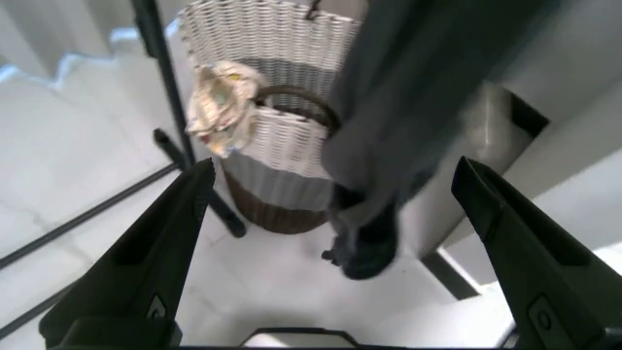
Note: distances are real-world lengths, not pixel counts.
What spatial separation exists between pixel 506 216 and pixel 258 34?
64.6 centimetres

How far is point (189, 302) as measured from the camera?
73.3 cm

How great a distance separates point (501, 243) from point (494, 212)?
0.78 inches

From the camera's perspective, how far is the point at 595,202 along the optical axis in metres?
0.478

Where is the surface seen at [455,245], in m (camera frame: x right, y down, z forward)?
(0.367, 0.171, 0.795)

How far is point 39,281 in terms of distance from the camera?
2.296 feet

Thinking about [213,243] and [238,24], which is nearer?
[238,24]

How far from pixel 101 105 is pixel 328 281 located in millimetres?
858

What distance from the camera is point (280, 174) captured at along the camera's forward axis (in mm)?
562

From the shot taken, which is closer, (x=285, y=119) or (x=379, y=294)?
(x=285, y=119)

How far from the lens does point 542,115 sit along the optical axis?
117.3 cm

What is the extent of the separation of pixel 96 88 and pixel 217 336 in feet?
2.749

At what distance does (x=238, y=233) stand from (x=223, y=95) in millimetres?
489

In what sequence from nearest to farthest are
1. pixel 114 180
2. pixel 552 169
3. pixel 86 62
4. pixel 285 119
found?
pixel 285 119 < pixel 552 169 < pixel 114 180 < pixel 86 62

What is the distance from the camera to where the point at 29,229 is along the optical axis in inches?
29.49

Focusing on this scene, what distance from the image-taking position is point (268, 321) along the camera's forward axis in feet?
2.431

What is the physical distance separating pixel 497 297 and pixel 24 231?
124.5 centimetres

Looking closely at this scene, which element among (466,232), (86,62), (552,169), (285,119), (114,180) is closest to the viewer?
(285,119)

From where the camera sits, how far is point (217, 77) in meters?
0.388

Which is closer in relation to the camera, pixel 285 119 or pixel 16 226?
pixel 285 119

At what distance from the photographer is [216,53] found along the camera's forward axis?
69.3 cm

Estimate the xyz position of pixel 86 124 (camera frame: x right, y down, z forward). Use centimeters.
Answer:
(-66.1, -15.7, 91.6)

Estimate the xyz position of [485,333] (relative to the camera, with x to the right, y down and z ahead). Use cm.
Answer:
(47.3, 42.1, 84.6)
